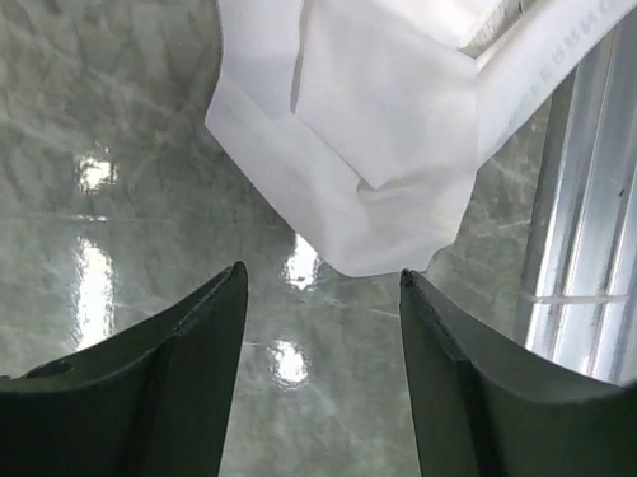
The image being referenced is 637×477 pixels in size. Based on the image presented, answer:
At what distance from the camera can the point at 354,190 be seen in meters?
0.205

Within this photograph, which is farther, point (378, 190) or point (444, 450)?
point (378, 190)

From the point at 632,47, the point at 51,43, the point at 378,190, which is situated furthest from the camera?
the point at 632,47

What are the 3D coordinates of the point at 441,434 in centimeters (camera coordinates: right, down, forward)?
(2.2, 3.5, 8.9)

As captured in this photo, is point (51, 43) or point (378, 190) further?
point (378, 190)

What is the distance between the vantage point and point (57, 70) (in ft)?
0.579

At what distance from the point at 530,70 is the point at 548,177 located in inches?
2.37

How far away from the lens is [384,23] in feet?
0.577

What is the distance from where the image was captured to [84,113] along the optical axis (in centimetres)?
18.2

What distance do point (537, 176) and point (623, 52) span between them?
0.244ft

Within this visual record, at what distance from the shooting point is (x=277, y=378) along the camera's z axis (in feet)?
0.738

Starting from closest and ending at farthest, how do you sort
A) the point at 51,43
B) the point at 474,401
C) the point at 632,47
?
the point at 474,401 < the point at 51,43 < the point at 632,47

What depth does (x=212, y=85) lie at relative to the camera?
0.190 metres

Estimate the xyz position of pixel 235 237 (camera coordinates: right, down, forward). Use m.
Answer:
(-0.034, -0.001, 0.206)

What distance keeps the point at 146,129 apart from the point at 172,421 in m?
0.129

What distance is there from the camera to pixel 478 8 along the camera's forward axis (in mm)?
186

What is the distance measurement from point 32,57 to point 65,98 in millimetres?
16

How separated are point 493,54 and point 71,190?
0.170 m

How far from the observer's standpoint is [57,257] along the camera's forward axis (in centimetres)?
19.1

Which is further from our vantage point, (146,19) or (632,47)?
(632,47)

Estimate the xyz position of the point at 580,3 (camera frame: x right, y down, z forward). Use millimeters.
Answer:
(106, -95, 191)

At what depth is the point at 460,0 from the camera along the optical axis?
7.18 inches
